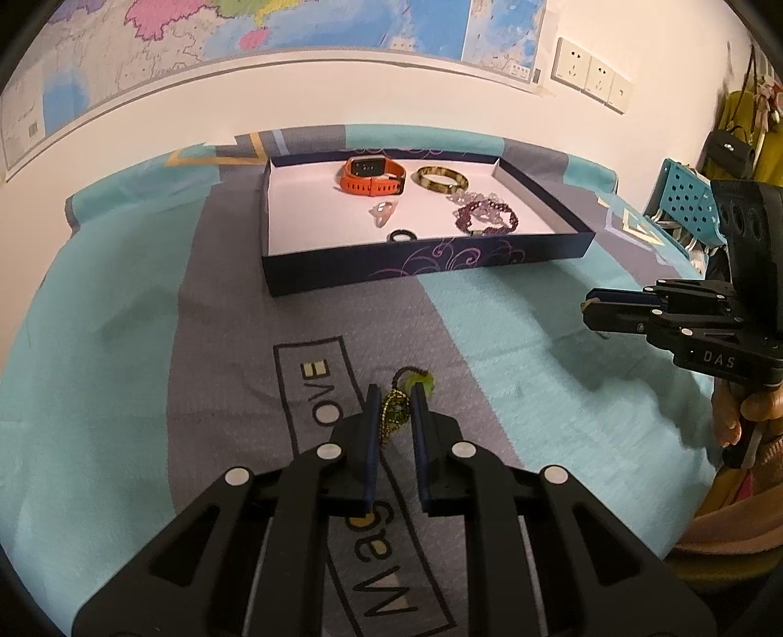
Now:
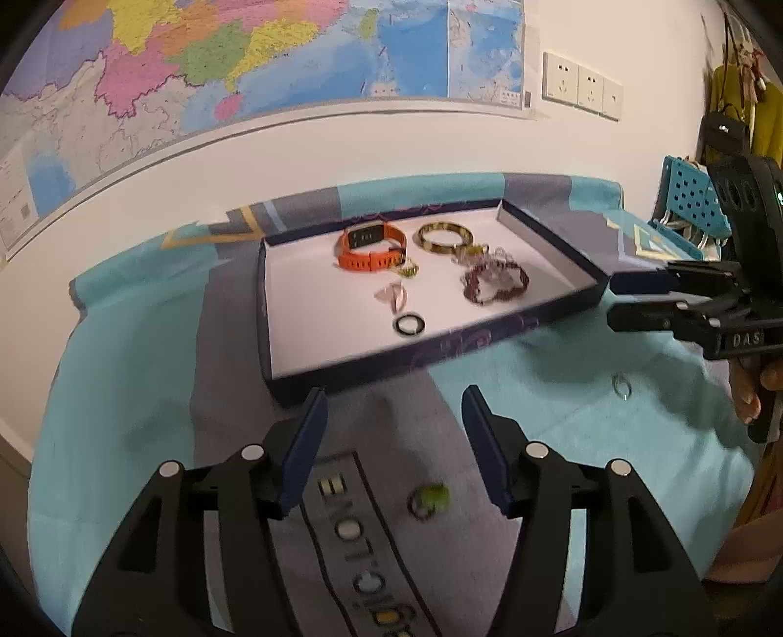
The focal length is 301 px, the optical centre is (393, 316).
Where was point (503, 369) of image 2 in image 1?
[489, 287]
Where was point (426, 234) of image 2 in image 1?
[424, 174]
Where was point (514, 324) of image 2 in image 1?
[501, 249]
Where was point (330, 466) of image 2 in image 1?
[315, 348]
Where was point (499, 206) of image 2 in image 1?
[496, 163]
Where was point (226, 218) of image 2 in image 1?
[234, 142]
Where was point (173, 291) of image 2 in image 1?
[173, 204]
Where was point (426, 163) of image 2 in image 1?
[431, 116]
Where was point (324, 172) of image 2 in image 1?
[334, 110]
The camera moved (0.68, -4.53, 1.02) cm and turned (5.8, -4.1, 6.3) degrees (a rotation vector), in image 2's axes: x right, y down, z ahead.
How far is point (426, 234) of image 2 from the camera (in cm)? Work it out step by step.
Match in image 1: (424, 174)
Lens distortion: too large to triangulate
Estimated depth: about 33.5 cm
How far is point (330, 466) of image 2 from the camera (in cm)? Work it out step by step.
Match in image 1: (315, 348)
Lens distortion: too large to triangulate
Estimated depth: about 15.2 cm
